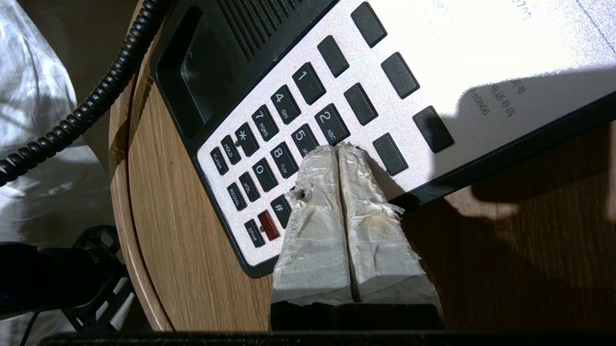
Prompt: I want to know how far the keys @ 308,140 is from the camera.
Response: approximately 5 inches

Prompt: From the camera, how far is the surface at 370,223?
Response: approximately 3 inches

Prompt: How far off is the surface at 432,94 from the keys @ 308,140?
Response: approximately 2 inches

Prompt: Check: the surface at 513,247 nearer than 10 inches to camera? Yes or no?
Response: yes

Prompt: How far does the surface at 385,18 lie from the point of view of this shot?
Response: approximately 4 inches

